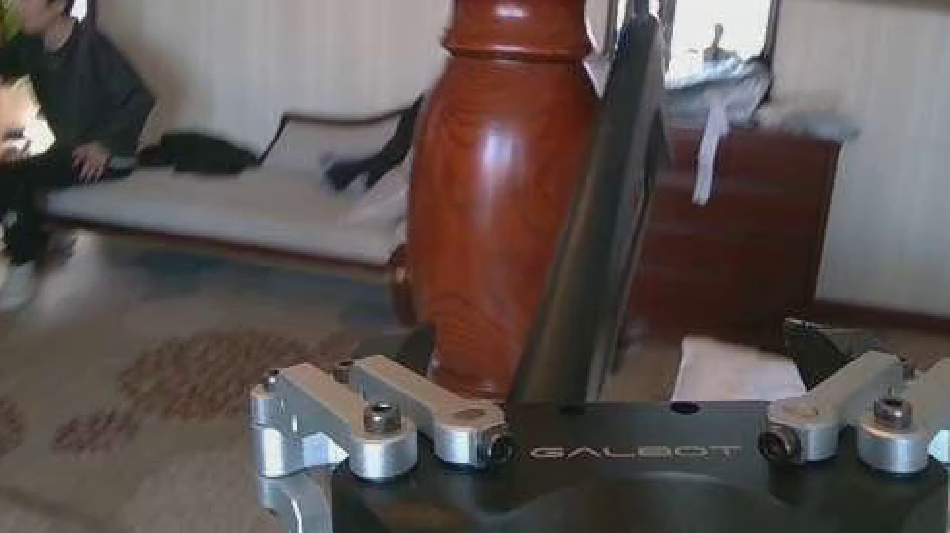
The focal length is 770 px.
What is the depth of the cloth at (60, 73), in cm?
297.8
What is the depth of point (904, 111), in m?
3.234
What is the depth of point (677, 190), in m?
2.912
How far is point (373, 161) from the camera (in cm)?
326.0
